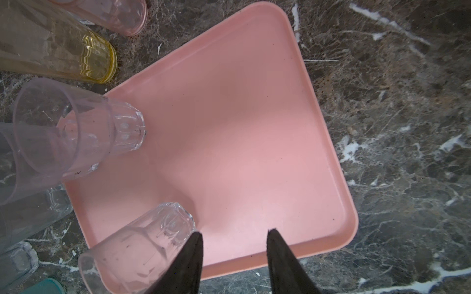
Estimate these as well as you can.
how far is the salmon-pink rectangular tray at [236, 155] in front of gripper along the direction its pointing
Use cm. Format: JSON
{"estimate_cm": 11.9}

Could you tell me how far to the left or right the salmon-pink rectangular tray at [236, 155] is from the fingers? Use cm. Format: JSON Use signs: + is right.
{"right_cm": 0.4}

